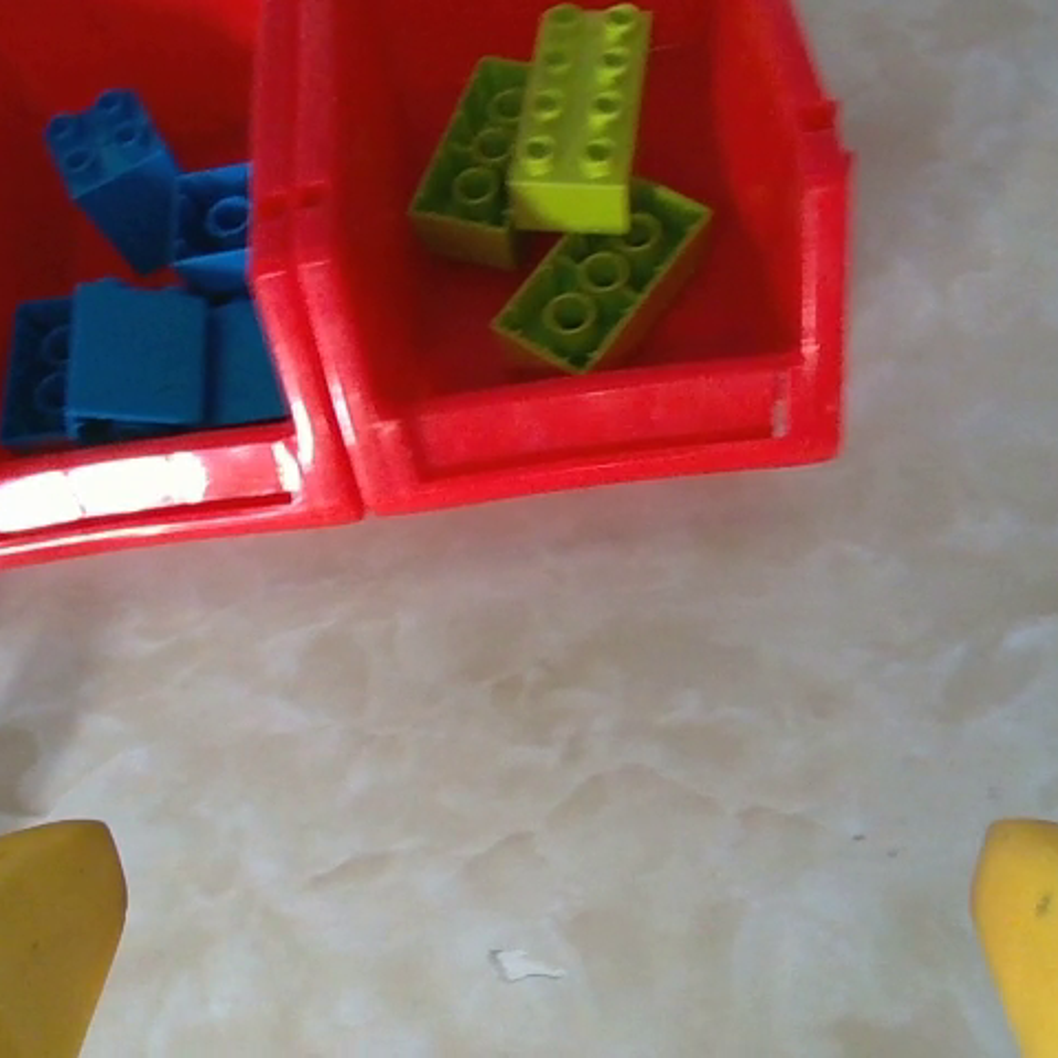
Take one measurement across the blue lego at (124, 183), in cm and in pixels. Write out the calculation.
Physical size ≈ 3.1 cm
Edges: (81, 206), (173, 159)
Size in pixels = √((173 - 81)² + (206 - 159)²) = 103 px
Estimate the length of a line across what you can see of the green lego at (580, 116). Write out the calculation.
Physical size ≈ 3.0 cm
Edges: (523, 110), (635, 123)
Size in pixels = √((635 - 523)² + (123 - 110)²) = 113 px
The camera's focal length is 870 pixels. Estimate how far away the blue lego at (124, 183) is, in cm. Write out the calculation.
Depth = focal length × physical size / size in pixels = 870 × 3.1 / 103 = 26.2 cm
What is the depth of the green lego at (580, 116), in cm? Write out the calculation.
Depth = focal length × physical size / size in pixels = 870 × 3.0 / 113 = 23.1 cm
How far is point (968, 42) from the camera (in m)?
0.283
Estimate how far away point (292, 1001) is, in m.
0.213
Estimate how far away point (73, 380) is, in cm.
21.5
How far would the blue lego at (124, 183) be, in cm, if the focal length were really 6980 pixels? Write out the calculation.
Depth = focal length × physical size / size in pixels = 6980 × 3.1 / 103 = 210.1 cm
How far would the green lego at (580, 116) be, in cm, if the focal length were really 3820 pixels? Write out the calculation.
Depth = focal length × physical size / size in pixels = 3820 × 3.0 / 113 = 101.4 cm
